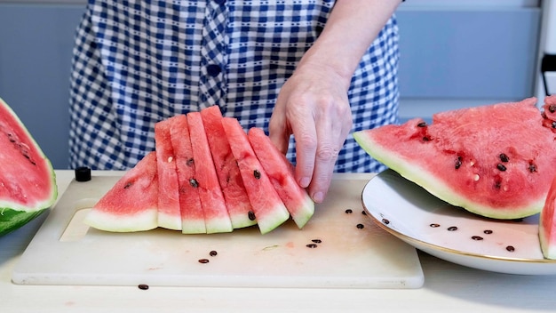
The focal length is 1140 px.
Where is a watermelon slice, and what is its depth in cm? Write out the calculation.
Pixel: (226, 169)
Edge pixels: (208, 108), (244, 226)
Apparent span = √((244 - 208)² + (226 - 108)²) = 123 px
Real span ≈ 14.5 cm
Distance = focal length × real span / apparent span = 1140 × 14.5 / 123 = 134.4 cm
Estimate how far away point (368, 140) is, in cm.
137.2
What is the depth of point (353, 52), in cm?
145.9
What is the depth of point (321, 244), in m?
1.267
